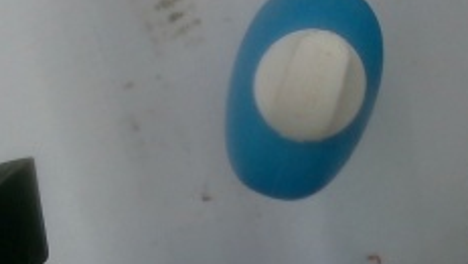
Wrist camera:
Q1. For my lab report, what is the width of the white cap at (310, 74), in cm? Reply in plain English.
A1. The width of the white cap at (310, 74) is 3.2 centimetres.

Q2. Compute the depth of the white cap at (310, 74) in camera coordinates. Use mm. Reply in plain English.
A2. In this image, the depth of the white cap at (310, 74) is roughly 126 millimetres.

